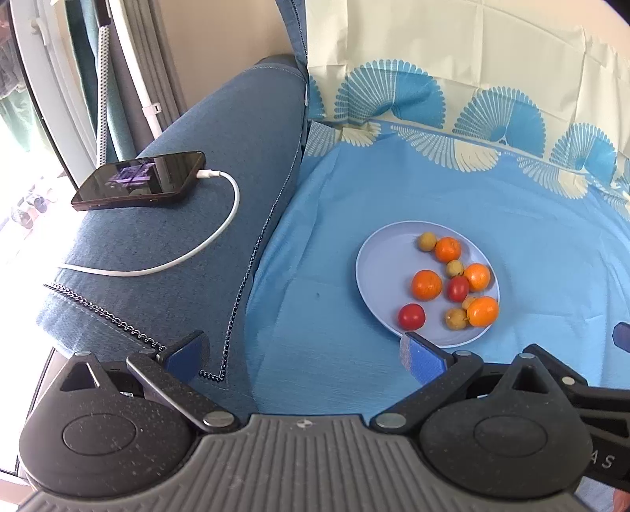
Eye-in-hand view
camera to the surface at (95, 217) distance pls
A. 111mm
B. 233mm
B.
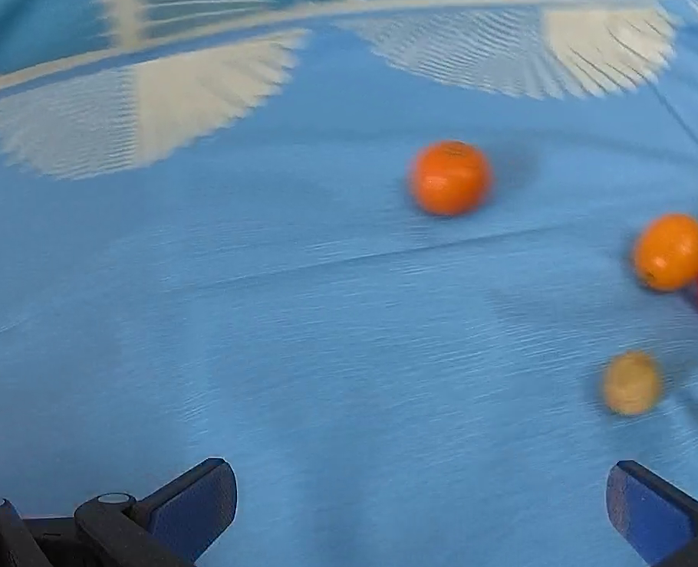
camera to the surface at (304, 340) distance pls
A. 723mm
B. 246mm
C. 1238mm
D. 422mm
B.
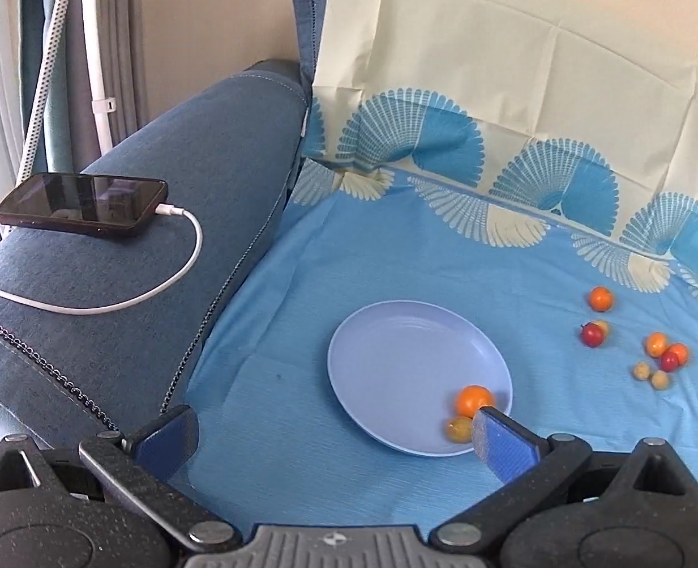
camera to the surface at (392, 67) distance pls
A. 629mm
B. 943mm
A.
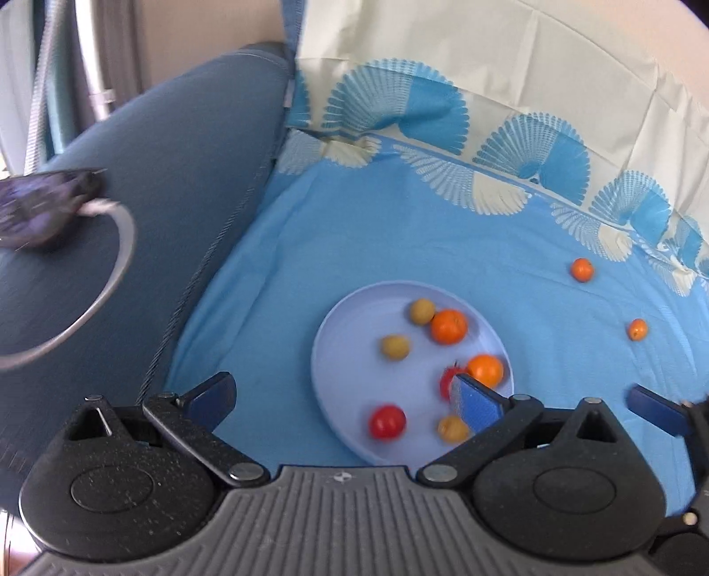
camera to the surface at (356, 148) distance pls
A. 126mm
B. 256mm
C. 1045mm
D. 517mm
D.
